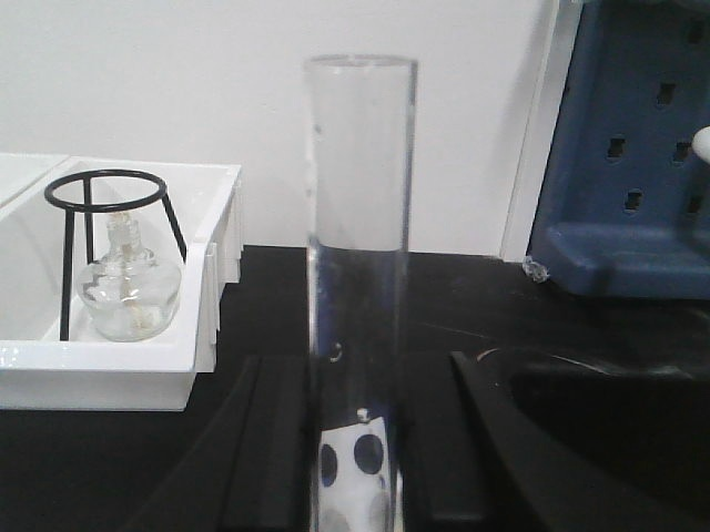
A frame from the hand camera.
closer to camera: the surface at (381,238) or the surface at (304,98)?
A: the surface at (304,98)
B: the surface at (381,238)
B: the surface at (381,238)

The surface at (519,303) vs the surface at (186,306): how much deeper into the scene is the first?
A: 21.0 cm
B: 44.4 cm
A: 21.0 cm

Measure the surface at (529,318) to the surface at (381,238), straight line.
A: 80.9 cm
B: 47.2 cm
B: 47.2 cm

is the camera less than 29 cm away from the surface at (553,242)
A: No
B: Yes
A: No

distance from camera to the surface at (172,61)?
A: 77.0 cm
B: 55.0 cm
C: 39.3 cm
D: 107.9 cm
B: 55.0 cm

